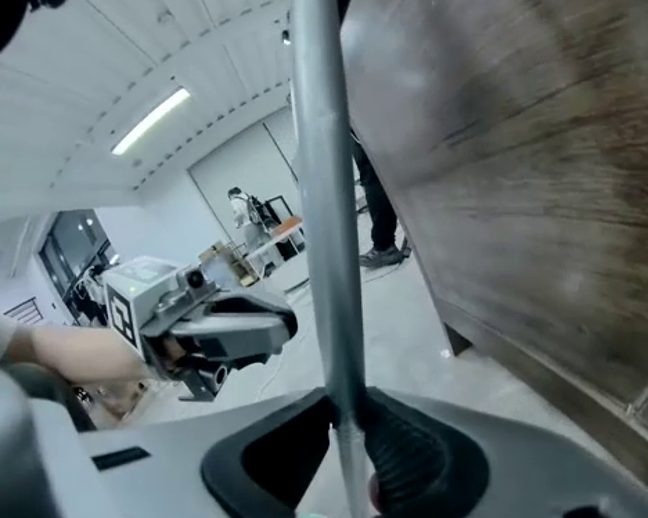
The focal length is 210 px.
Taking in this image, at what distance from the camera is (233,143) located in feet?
12.48

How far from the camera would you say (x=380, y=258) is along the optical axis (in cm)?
122.0

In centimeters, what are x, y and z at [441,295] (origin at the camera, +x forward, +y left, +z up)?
(36.4, -22.8, -6.8)

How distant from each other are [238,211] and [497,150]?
3437mm

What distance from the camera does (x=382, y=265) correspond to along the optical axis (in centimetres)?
121.5

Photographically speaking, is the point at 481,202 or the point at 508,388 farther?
the point at 508,388

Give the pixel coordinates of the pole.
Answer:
(323,216)

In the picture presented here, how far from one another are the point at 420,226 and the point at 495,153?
0.19 m

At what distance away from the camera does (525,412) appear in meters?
0.22

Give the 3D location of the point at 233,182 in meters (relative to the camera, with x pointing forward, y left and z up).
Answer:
(3.963, 1.792, 1.536)

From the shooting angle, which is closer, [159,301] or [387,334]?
[159,301]

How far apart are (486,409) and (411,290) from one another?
1.881 feet

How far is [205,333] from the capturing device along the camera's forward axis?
5.98 inches

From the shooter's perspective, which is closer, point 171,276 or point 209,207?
point 171,276

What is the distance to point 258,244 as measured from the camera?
10.852 ft

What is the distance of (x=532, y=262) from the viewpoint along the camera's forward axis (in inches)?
5.62

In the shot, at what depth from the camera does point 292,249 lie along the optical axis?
3632 mm

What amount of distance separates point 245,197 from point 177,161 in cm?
199.2
